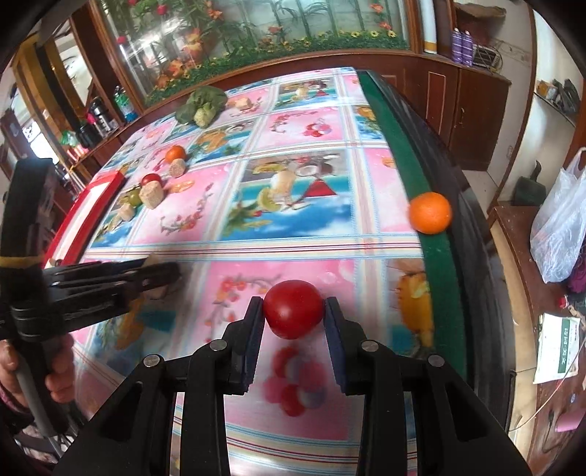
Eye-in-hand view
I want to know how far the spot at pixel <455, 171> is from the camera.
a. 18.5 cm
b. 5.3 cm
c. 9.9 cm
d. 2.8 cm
a
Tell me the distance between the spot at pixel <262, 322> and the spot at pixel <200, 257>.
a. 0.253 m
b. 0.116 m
b
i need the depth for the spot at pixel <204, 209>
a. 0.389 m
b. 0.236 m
b
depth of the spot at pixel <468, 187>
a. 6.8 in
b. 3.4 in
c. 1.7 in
a
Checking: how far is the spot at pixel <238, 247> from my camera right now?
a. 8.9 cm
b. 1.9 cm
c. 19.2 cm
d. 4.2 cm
c
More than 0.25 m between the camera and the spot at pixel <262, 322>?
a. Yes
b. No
b
